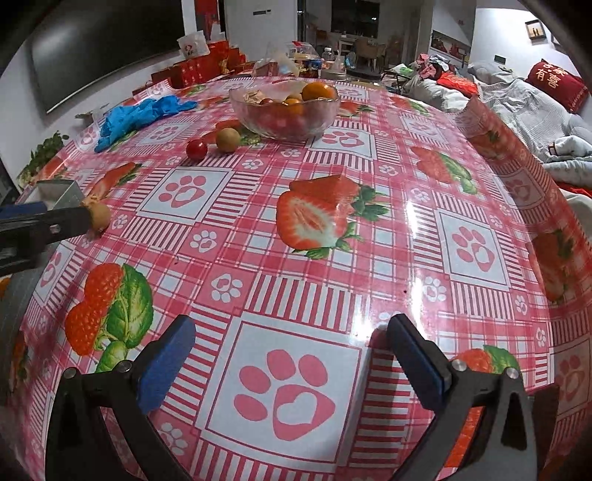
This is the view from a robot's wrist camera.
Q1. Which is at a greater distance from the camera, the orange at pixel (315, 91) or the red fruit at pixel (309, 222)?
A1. the orange

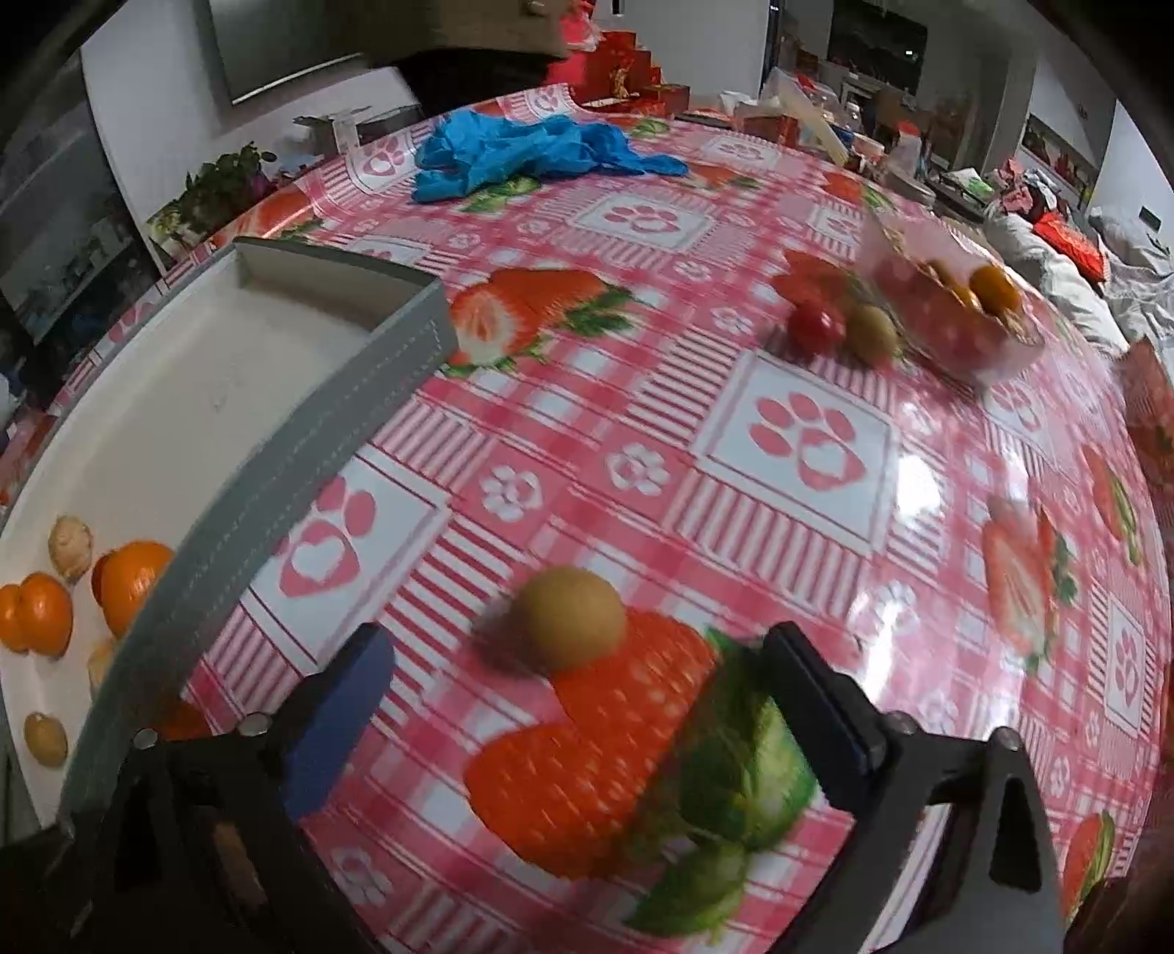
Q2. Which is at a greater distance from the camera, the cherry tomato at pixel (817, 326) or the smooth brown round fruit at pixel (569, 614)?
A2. the cherry tomato

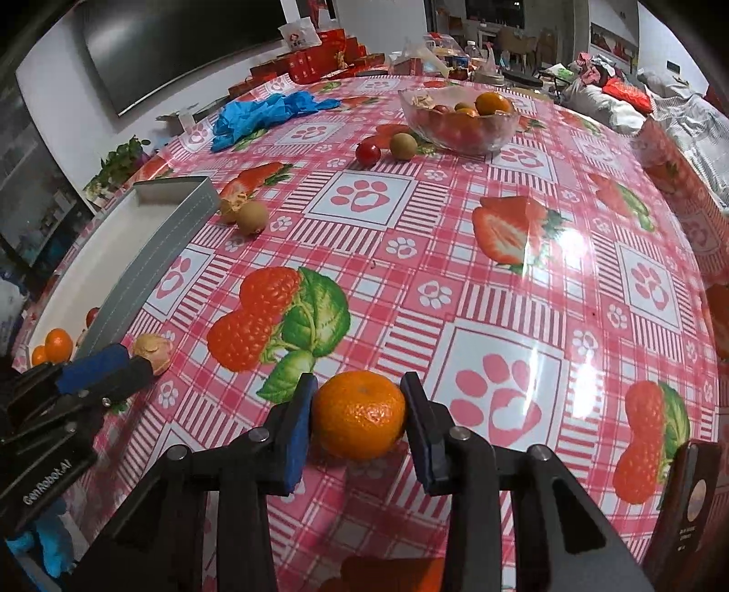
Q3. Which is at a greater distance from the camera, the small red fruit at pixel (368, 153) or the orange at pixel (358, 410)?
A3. the small red fruit

